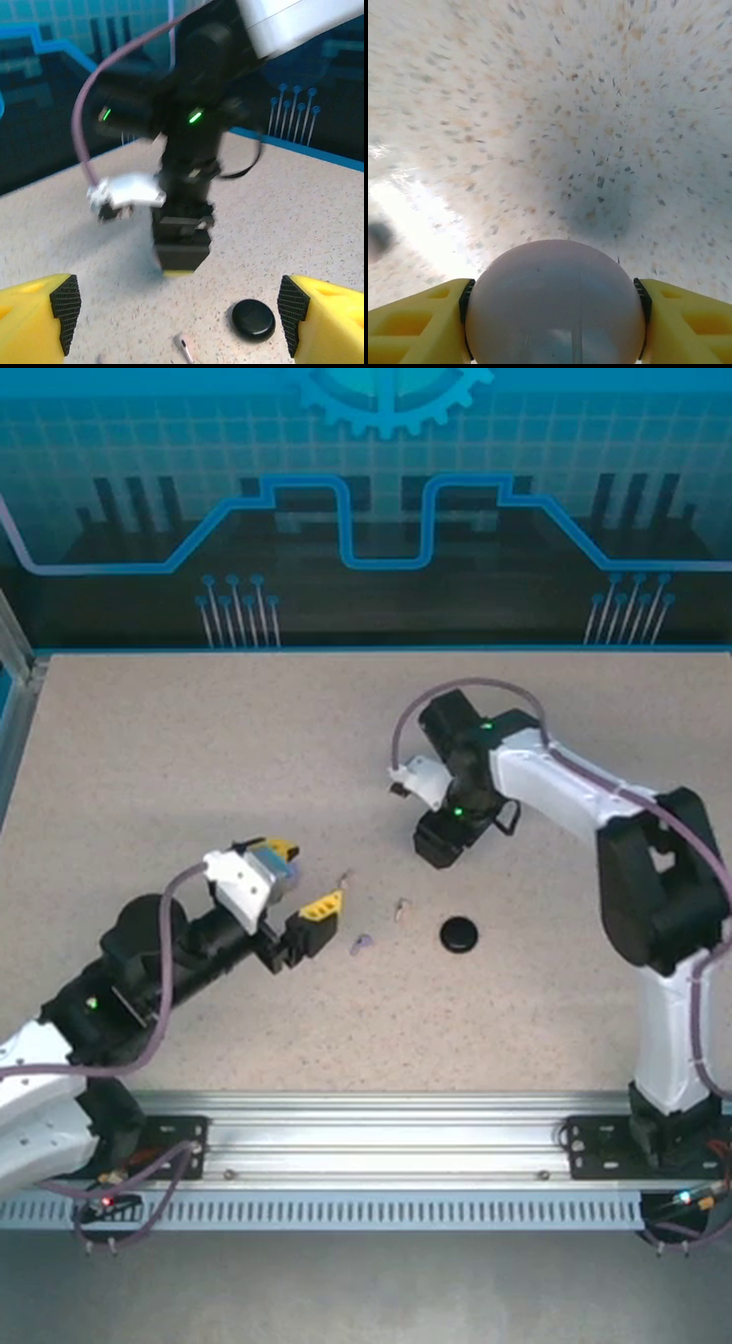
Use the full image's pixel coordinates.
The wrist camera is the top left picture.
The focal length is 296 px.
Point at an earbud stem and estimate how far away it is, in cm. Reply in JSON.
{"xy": [187, 353], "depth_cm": 30.8}
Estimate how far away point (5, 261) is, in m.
0.435
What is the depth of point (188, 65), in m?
0.221
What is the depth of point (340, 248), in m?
0.437
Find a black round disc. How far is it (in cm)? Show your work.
Pixel: (253, 318)
Opposite edges: (231, 314), (275, 325)
Apparent span = √((275 - 231)² + (325 - 314)²) = 45 px
Real span ≈ 4.7 cm
Distance = focal length · real span / apparent span = 296 · 4.7 / 45 = 30.9 cm
